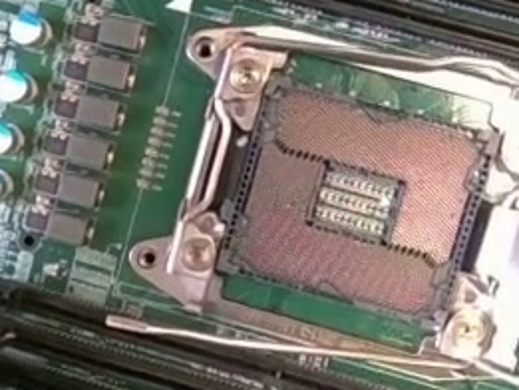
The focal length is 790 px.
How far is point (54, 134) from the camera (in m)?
0.206
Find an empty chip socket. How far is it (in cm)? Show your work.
Location: (354, 195)
Opposite edges: (234, 173), (468, 229)
Apparent size = √((468 − 234)² + (229 − 173)²) = 241 px
Real size ≈ 6.0 cm
Depth = focal length × real size / apparent size = 790 × 6.0 / 241 = 19.7 cm
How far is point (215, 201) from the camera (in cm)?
20.1
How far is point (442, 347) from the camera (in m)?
0.194
